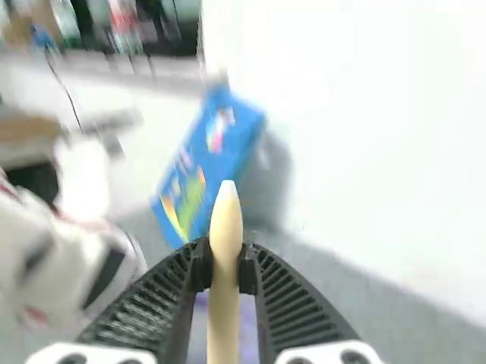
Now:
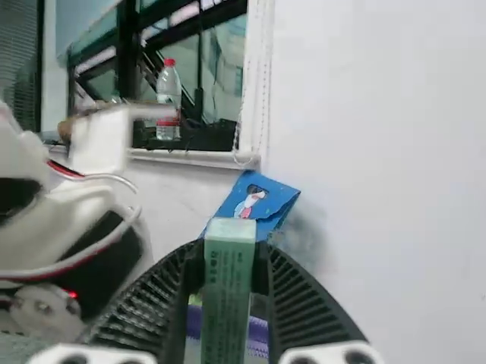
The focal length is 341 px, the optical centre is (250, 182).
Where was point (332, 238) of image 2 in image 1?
[300, 157]
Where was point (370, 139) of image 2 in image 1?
[336, 61]
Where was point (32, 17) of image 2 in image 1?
out of view
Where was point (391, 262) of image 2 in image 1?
[351, 177]
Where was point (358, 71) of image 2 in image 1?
out of view
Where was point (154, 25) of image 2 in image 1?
out of view
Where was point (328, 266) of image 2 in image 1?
[297, 181]
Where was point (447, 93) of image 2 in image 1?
[409, 15]
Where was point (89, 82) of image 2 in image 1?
out of view
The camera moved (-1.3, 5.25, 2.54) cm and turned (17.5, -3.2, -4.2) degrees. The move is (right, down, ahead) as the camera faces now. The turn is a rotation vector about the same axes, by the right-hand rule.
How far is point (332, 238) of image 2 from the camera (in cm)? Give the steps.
Match in image 1: (300, 157)
Lens distortion: small
With the camera's turn undone = (300, 157) rotated by (-17.5, 3.2, 4.2) degrees = (319, 268)
Shift in y = 268 - 238 = 30 px
Pixels from centre = 268 - 182 = 86 px
Depth = (focal length * move down - pixels from centre * move ahead) / shift = (341 * 5.25 - 86 * 2.54) / 30 = (1790.25 - 218.44) / 30 = 1571.81 / 30 = 52.4 cm
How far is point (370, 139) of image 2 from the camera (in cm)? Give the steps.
Match in image 1: (336, 61)
Lens distortion: small
With the camera's turn undone = (336, 61) rotated by (-17.5, 3.2, 4.2) degrees = (356, 176)
Shift in y = 176 - 139 = 37 px
Pixels from centre = 176 - 182 = -6 px
Depth = (focal length * move down - pixels from centre * move ahead) / shift = (341 * 5.25 - (-6) * 2.54) / 37 = (1790.25 - (-15.24)) / 37 = 1805.49 / 37 = 48.8 cm
